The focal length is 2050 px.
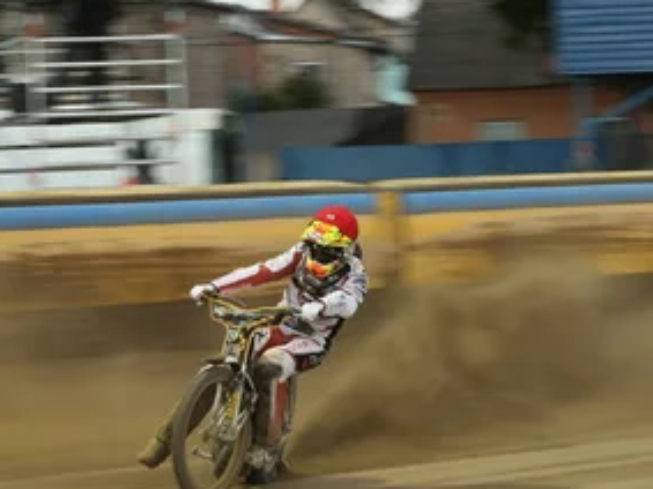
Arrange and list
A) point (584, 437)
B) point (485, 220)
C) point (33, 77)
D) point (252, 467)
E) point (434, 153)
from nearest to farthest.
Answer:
point (252, 467) → point (584, 437) → point (485, 220) → point (33, 77) → point (434, 153)

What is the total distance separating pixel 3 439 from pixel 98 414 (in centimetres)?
90

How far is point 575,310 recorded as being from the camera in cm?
1488

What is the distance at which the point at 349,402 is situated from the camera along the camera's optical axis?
1279 cm

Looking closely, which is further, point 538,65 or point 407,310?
point 538,65

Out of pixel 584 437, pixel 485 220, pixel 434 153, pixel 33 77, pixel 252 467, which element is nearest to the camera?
pixel 252 467

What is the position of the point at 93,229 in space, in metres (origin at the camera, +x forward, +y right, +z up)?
(14.24, -1.62, 0.10)

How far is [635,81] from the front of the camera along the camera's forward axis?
101 ft

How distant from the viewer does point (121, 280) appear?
1420 cm

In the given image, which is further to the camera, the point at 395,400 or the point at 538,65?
the point at 538,65

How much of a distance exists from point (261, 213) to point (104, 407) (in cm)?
207

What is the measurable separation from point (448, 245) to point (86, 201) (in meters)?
2.72

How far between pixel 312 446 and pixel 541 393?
2.21 metres

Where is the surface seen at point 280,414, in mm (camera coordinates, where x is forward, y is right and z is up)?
(10983, -248, -910)

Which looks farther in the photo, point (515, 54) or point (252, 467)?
point (515, 54)

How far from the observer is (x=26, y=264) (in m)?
13.9

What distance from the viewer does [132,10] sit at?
46711mm

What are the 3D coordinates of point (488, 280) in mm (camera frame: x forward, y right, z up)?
(15044, 1183, -263)

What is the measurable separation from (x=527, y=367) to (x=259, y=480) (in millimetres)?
3471

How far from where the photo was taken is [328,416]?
1263cm

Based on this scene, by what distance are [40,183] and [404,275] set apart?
7.20 meters

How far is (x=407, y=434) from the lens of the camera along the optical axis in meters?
12.7

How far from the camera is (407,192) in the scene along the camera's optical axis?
1518cm
